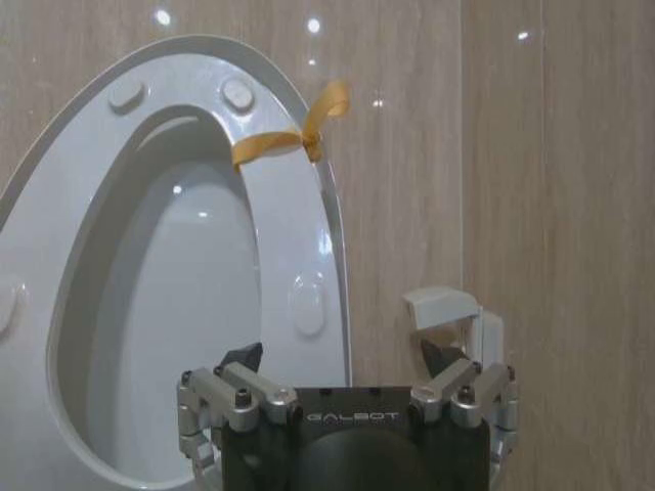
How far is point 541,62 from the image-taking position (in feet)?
1.658

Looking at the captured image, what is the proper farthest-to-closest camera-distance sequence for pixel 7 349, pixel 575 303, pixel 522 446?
pixel 522 446, pixel 575 303, pixel 7 349

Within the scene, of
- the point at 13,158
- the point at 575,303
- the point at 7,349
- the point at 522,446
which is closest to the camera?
the point at 7,349

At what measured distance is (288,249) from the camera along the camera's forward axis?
0.338 metres

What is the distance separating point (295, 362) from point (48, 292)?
24.8 centimetres

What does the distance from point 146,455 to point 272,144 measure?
0.936ft

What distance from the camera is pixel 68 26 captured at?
67.3 centimetres

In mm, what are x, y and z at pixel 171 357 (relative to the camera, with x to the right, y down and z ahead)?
(-189, 97, 389)

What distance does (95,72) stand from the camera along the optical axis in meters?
0.670

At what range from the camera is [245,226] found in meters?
0.417

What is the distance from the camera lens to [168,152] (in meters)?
0.400

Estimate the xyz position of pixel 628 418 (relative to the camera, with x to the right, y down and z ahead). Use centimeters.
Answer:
(33.1, 14.3, 36.2)

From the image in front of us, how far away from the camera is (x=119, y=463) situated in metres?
0.336

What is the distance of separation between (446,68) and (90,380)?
0.739m

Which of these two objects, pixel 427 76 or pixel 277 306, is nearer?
pixel 277 306

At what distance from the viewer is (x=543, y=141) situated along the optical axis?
501 mm

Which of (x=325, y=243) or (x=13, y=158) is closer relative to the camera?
(x=325, y=243)

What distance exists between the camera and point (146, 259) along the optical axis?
40.3 cm

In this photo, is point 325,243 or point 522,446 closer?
point 325,243

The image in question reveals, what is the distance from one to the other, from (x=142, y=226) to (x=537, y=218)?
0.565 metres

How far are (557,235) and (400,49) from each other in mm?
428

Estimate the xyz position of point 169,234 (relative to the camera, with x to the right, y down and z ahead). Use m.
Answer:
(-0.201, -0.013, 0.410)

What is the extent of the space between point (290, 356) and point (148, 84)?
0.953ft
